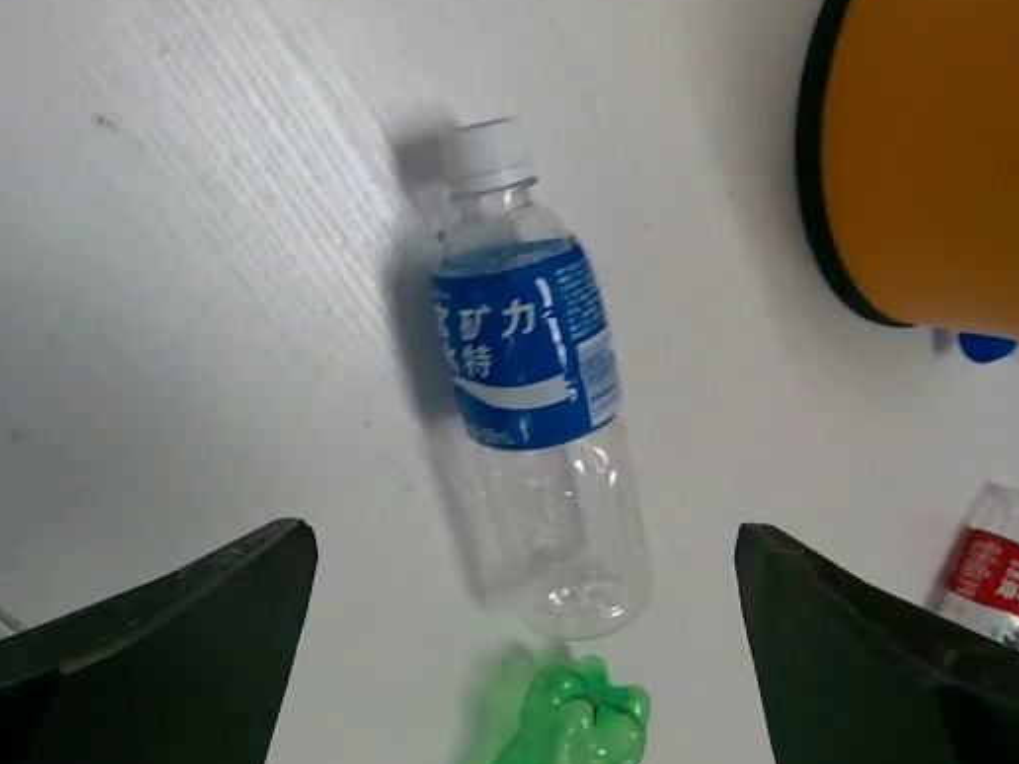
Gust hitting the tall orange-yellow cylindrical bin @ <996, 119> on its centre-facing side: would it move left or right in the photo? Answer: Right
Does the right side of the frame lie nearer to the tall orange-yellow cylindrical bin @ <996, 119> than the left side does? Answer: Yes
